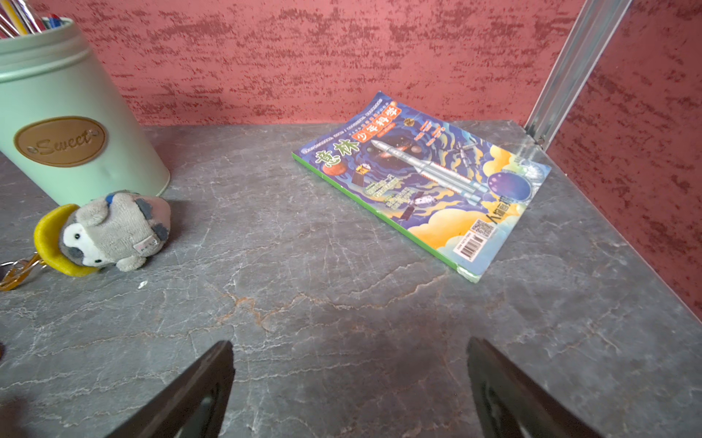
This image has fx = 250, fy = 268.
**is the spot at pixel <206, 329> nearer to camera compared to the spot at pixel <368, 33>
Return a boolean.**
true

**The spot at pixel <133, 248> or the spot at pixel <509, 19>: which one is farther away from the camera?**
The spot at pixel <509, 19> sits farther back.

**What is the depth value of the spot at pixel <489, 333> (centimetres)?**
I'd say 18.4 cm.

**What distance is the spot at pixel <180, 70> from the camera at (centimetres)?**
39.0 cm.

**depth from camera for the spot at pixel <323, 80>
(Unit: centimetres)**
Around 39.6 cm.

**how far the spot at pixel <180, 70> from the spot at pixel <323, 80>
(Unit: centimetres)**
My estimate is 22.6 cm.

